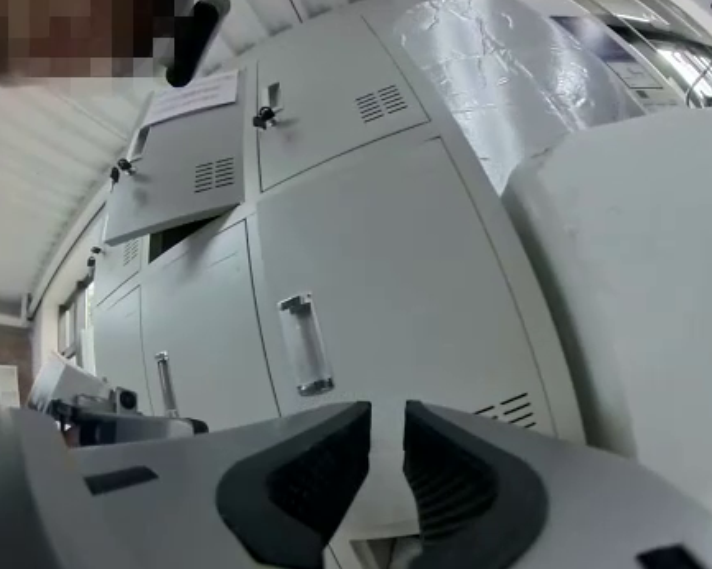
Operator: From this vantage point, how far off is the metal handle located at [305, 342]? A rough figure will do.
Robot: 0.27 metres.
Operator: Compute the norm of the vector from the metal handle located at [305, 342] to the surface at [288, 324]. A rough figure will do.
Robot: 0.03 metres.
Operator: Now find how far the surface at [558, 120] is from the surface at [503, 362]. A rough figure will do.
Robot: 0.42 metres.
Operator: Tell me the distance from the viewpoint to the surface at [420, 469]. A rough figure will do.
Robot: 0.09 metres.
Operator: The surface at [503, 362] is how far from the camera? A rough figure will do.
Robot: 0.21 metres.
